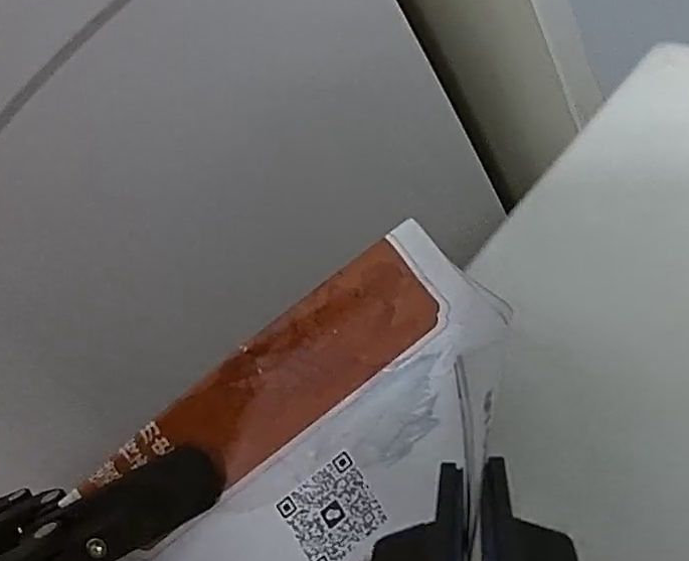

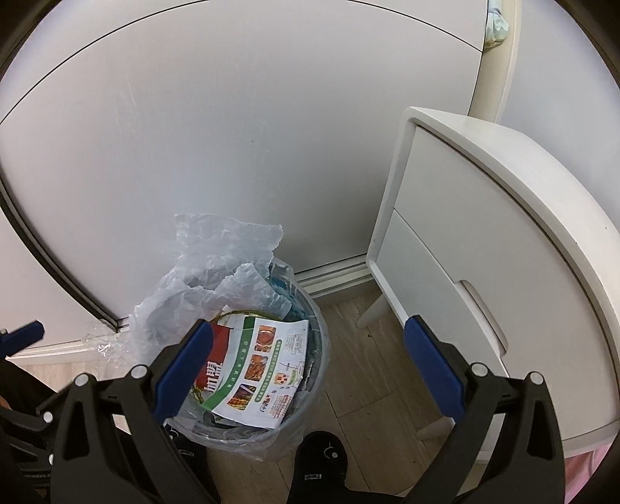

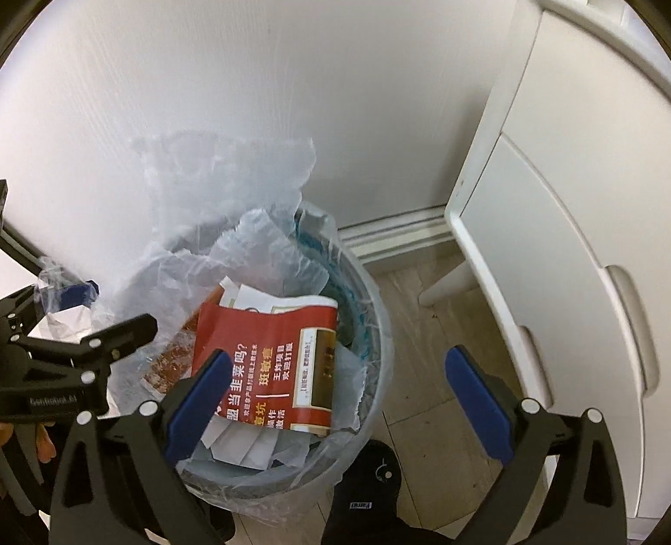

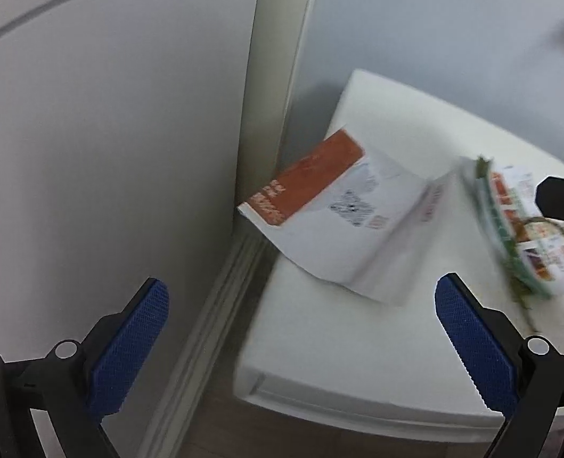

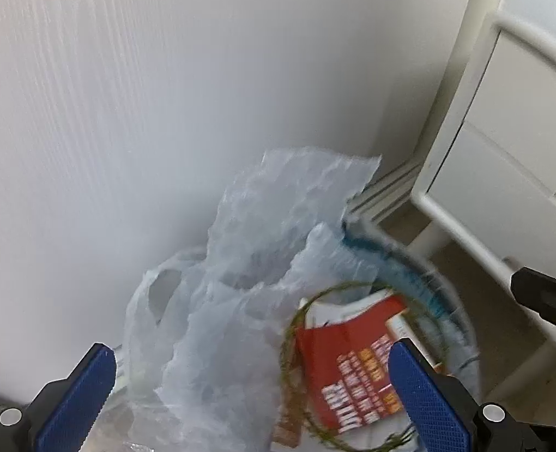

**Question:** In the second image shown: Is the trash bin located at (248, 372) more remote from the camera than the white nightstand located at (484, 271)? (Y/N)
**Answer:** Y

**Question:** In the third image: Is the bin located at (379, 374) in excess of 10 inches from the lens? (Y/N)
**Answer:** N

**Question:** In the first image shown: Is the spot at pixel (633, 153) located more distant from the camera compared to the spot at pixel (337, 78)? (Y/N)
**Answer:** N

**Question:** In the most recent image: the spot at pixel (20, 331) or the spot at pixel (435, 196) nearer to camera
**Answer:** The spot at pixel (20, 331) is nearer.

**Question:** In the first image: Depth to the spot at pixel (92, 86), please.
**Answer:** Somewhere near 9.2 inches.

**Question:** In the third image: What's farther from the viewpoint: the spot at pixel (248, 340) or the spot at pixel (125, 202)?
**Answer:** The spot at pixel (125, 202) lies farther out.

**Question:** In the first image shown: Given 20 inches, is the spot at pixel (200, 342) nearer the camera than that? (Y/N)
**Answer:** Y

